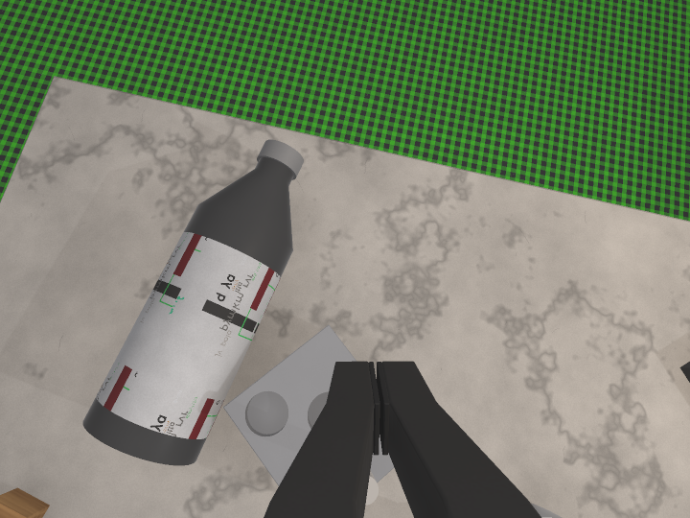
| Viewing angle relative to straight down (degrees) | 14 |
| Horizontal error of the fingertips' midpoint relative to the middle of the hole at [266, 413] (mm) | 49 |
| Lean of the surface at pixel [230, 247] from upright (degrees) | 81 |
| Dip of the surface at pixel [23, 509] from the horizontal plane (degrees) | 89 |
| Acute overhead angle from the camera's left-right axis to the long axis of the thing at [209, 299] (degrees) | 67 |
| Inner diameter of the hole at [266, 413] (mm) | 25 |
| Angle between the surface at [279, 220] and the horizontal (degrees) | 54 |
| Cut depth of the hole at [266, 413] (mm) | 9 |
